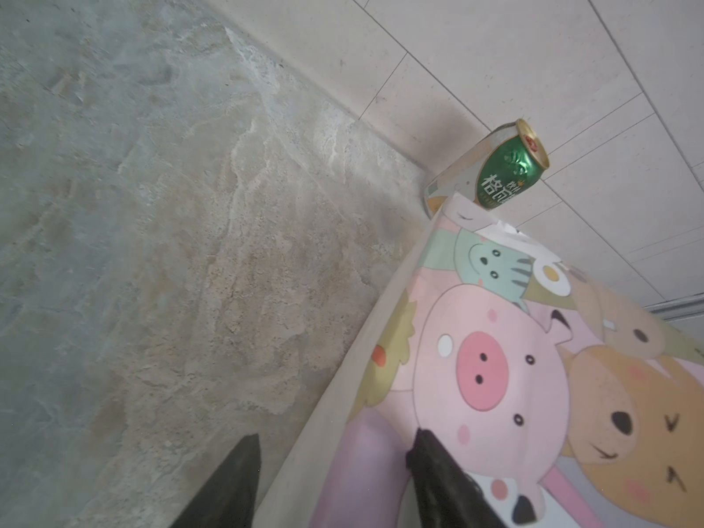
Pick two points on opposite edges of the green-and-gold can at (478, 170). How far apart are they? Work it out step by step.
Actual size ~ 6.1 cm
Edges: (466, 152), (501, 202)
Size in the image = sqrt((501 - 466)**2 + (202 - 152)**2) = 61 px
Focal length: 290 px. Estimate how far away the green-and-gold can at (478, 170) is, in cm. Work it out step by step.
Depth = focal length * actual size / size in the image = 290 * 6.1 / 61 = 29.0 cm
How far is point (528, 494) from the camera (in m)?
0.101
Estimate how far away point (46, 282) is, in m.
0.146
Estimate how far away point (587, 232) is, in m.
0.515
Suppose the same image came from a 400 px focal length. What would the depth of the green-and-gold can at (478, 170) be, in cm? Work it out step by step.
Depth = focal length * actual size / size in the image = 400 * 6.1 / 61 = 40.0 cm
